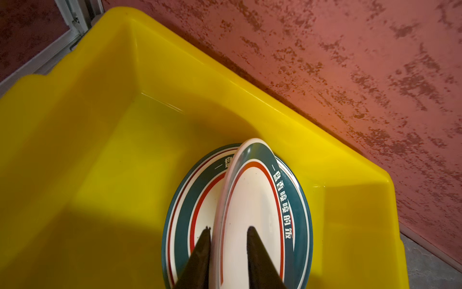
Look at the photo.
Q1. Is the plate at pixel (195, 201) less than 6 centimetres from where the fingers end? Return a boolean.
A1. False

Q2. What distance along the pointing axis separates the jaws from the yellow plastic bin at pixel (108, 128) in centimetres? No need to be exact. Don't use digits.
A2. Nine centimetres.

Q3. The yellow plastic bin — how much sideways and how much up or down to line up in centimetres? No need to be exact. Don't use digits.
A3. Left: twelve centimetres, then up: three centimetres.

